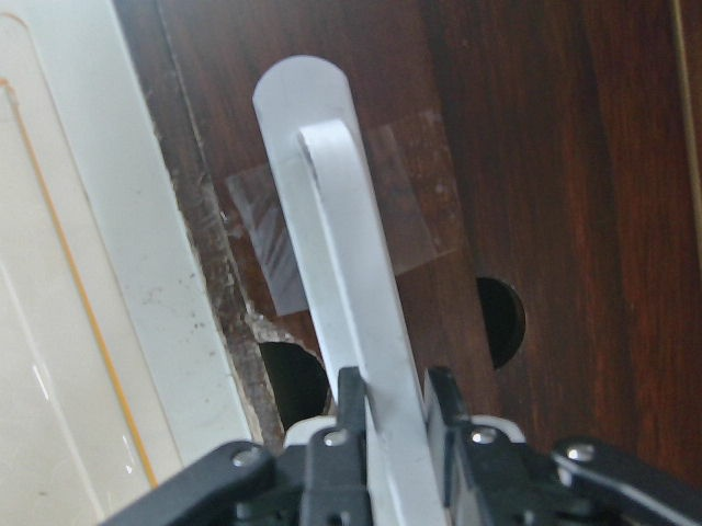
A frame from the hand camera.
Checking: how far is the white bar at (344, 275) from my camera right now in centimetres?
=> 14.2
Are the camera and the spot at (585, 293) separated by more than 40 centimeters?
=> no
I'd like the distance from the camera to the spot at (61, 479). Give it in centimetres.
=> 18.6
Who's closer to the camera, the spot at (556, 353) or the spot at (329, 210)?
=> spot at (329, 210)
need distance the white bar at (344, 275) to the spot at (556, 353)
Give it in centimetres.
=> 10.7
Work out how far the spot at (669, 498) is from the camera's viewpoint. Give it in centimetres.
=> 8.9
